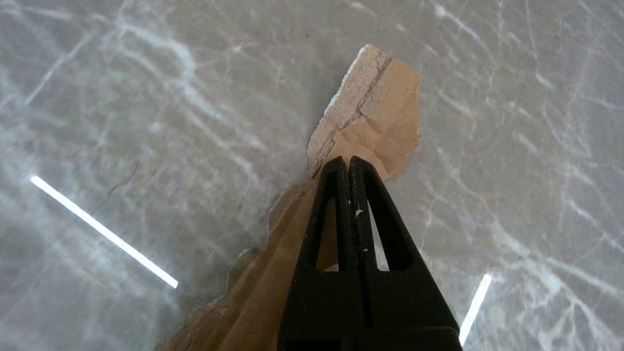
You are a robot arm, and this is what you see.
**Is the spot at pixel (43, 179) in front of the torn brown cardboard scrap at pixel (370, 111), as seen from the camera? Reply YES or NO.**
YES.

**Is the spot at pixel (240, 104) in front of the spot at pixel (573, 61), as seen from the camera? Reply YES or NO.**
YES.

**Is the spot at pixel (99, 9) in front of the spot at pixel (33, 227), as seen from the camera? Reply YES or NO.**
NO.

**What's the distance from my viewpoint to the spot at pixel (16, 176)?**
0.097 m.

